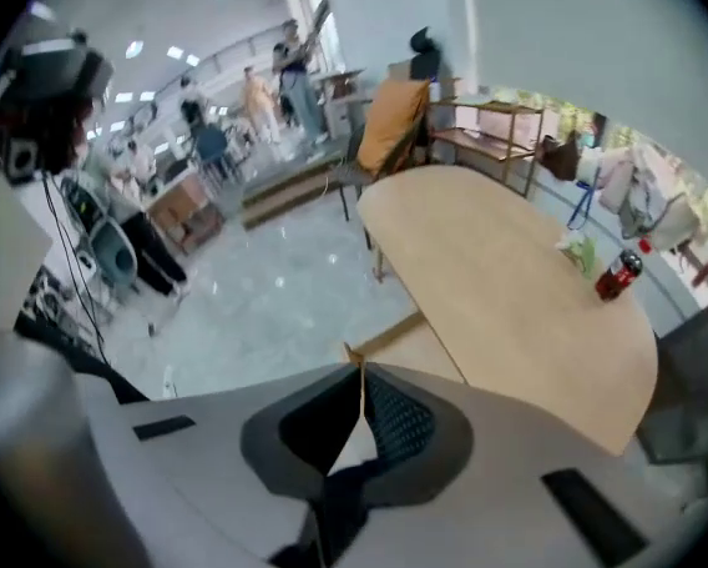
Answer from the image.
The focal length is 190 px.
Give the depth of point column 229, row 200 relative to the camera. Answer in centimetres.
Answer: 204.4cm.
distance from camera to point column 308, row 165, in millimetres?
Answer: 1801mm.
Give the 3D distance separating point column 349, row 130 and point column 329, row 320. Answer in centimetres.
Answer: 248.3cm.
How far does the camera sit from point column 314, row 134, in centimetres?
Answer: 206.6cm.
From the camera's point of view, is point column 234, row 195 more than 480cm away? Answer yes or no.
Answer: No.
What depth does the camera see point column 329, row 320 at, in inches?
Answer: 36.9in.
